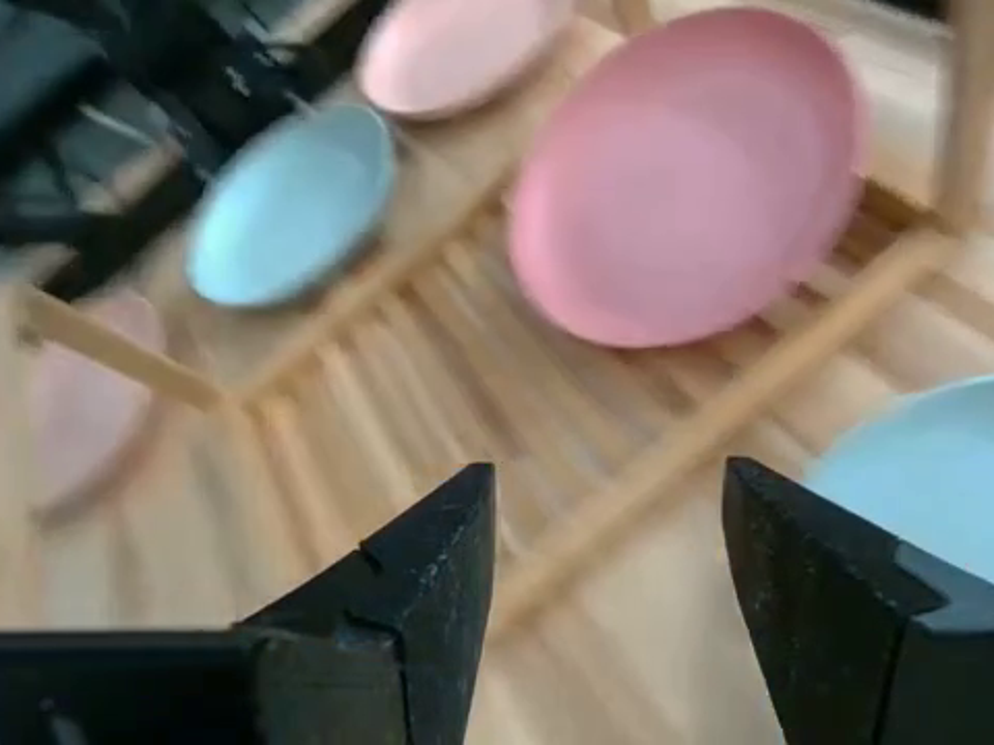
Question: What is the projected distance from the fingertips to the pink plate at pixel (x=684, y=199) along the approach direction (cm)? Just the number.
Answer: 27.2

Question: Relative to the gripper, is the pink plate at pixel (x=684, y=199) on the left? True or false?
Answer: False.

